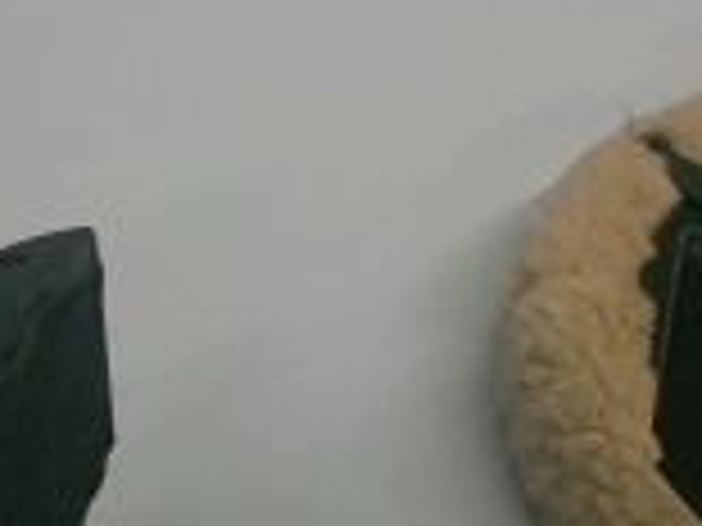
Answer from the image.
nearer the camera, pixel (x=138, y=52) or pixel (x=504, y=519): pixel (x=504, y=519)
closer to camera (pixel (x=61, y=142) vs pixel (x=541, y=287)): pixel (x=541, y=287)
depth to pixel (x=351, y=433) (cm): 18.3
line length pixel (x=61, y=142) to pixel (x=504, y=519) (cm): 12.8
